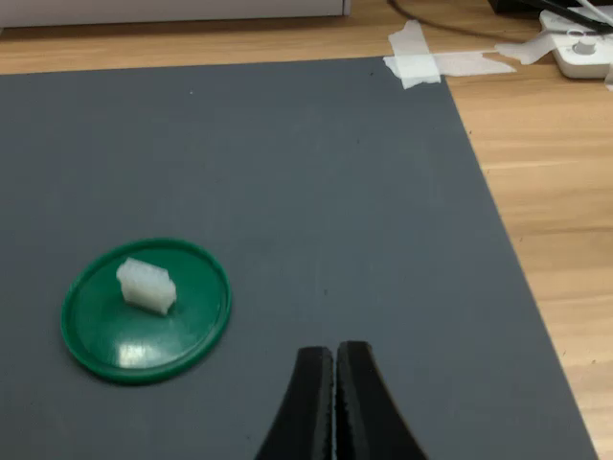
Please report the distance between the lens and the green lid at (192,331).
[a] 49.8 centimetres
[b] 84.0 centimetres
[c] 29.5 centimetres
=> c
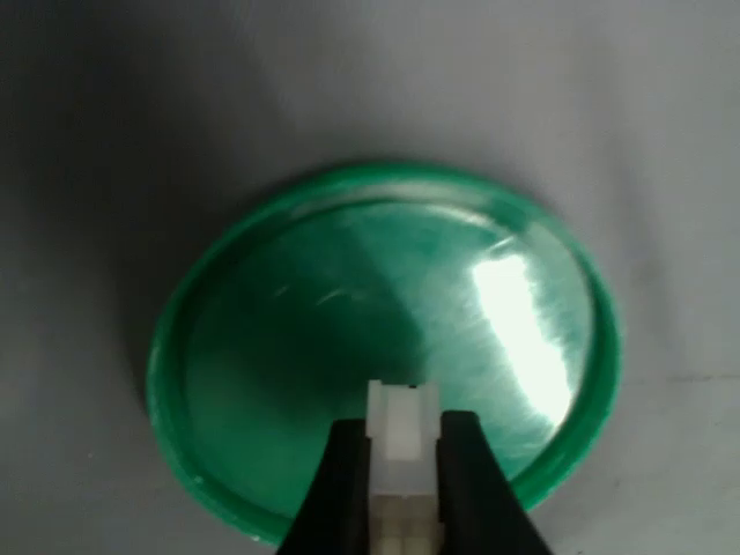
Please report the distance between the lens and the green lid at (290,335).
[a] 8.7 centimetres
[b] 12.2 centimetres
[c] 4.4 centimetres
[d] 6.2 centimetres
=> b
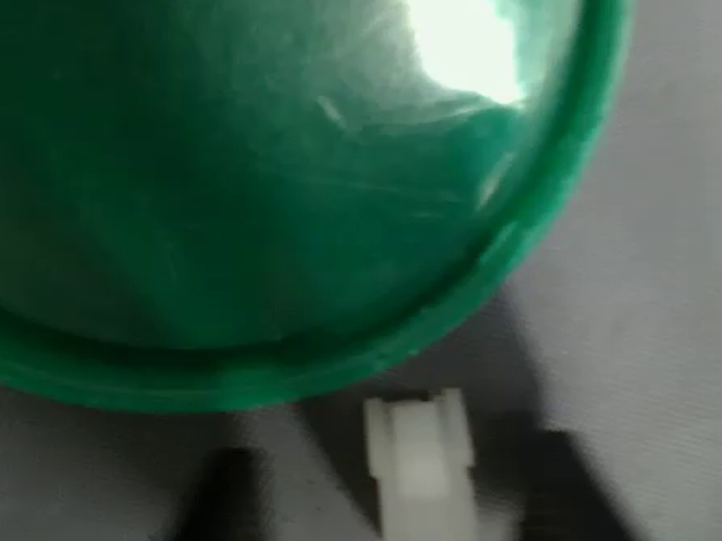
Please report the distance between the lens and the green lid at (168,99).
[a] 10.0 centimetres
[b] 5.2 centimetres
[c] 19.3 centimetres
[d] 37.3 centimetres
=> a
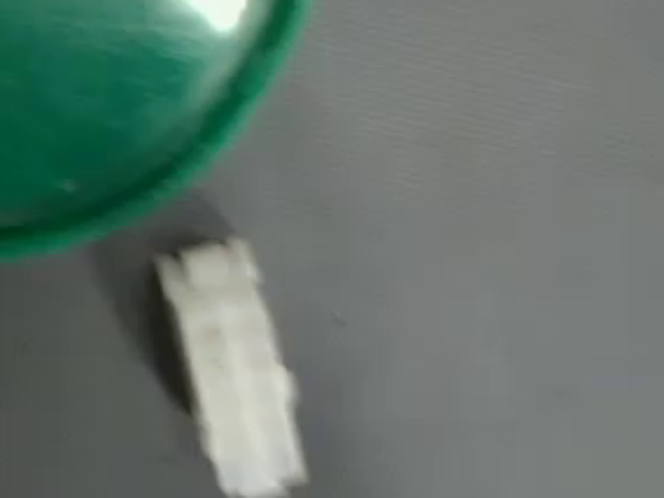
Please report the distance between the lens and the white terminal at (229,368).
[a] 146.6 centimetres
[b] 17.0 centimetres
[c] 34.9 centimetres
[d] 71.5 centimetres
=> b
